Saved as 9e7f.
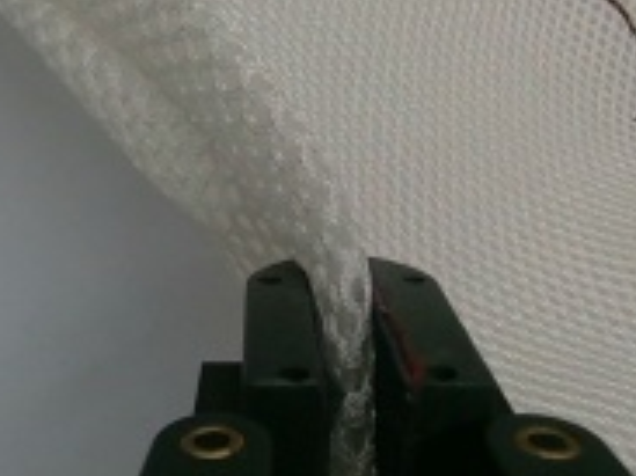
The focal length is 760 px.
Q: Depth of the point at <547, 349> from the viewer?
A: roughly 17.5 cm
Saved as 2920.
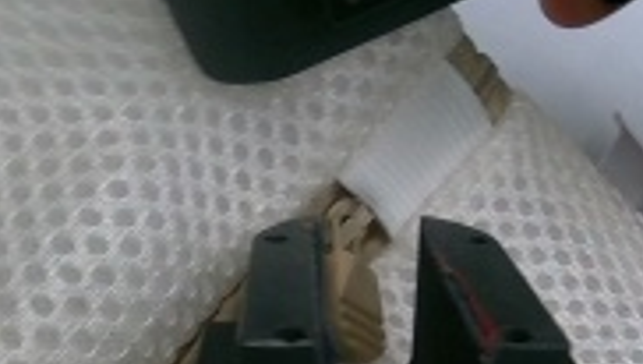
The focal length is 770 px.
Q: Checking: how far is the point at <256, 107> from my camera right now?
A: roughly 11.5 cm
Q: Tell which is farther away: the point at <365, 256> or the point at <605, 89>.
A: the point at <605, 89>
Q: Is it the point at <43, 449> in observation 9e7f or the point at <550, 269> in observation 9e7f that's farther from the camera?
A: the point at <550, 269> in observation 9e7f
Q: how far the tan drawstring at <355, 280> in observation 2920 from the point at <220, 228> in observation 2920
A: roughly 2.2 cm
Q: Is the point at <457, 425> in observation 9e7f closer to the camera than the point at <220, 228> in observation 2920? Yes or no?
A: yes
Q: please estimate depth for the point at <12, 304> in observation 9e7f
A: roughly 16.9 cm
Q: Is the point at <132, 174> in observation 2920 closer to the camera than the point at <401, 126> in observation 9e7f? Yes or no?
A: yes
